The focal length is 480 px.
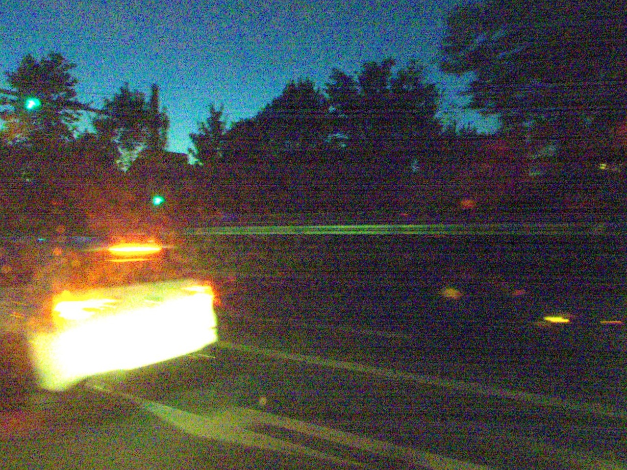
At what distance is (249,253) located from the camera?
18.2 m

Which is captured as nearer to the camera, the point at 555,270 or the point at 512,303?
the point at 512,303

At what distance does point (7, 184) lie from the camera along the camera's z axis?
117ft

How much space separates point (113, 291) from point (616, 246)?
1227 cm

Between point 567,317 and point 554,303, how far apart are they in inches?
70.1

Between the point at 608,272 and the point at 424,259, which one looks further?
the point at 424,259

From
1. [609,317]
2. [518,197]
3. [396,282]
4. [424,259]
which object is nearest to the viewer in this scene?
[609,317]

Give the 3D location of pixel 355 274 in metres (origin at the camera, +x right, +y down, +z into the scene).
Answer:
(1.26, 1.13, 14.25)

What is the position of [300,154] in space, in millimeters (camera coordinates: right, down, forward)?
(-1177, -7294, 45387)

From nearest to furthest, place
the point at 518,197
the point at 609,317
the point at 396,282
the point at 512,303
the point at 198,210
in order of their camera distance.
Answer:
the point at 609,317 → the point at 512,303 → the point at 396,282 → the point at 518,197 → the point at 198,210

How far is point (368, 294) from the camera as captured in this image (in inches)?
459

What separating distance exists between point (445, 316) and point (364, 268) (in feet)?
20.2

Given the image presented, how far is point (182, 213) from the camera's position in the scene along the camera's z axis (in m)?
25.7

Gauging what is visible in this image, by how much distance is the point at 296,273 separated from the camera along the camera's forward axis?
15.5m

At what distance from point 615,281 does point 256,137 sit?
41676 millimetres

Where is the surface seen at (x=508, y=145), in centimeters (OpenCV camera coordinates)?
(690, -304, 1667)

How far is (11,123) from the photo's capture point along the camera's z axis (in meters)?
32.8

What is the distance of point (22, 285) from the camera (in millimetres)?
4617

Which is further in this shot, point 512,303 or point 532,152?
point 532,152

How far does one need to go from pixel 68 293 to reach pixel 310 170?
42.8m

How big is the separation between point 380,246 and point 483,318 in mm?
8078

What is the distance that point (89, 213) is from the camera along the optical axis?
30884mm

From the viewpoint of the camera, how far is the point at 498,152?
1686cm
